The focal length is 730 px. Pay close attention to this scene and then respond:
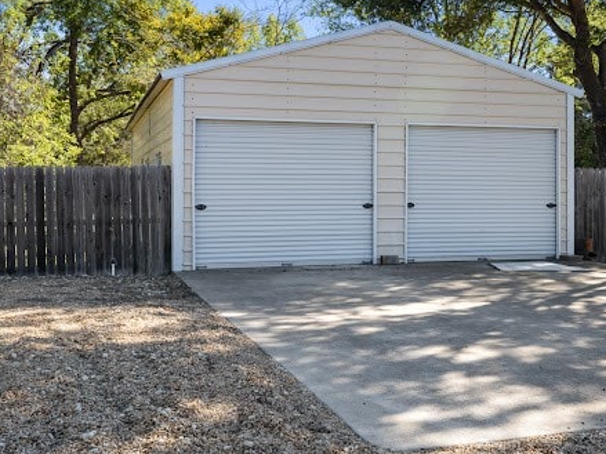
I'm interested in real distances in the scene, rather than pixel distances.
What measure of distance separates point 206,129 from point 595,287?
5.66 m

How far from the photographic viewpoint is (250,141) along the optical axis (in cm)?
1066

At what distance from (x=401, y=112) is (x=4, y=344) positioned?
716 centimetres

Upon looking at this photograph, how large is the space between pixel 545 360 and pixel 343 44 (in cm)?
694

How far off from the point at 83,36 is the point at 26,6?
1.92 meters

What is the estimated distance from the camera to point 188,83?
10.3 metres

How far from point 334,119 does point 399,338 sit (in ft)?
18.4

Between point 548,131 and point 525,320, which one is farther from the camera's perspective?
point 548,131

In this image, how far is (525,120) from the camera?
1147 cm

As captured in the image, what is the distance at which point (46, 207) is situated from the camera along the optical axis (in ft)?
33.1

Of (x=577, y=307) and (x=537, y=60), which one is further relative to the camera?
(x=537, y=60)

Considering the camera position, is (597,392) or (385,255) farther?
(385,255)

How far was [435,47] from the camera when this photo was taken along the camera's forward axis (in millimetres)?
11157

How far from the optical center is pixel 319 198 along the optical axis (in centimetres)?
1089

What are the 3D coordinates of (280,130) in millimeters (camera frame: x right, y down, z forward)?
(-322, -1427, 10778)

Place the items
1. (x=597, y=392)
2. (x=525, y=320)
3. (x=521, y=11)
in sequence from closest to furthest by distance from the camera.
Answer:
(x=597, y=392)
(x=525, y=320)
(x=521, y=11)

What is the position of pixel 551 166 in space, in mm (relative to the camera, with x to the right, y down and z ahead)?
(4060, -993, 11706)

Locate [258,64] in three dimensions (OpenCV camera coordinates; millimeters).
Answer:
(-635, -2356, 10566)

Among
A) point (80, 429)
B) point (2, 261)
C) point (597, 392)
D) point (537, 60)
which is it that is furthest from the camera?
point (537, 60)

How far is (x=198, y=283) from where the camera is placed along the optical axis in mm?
9093

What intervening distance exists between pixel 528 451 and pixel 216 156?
7853 millimetres

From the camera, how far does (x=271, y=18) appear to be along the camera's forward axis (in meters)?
25.3

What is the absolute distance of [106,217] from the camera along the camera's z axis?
10.3 m
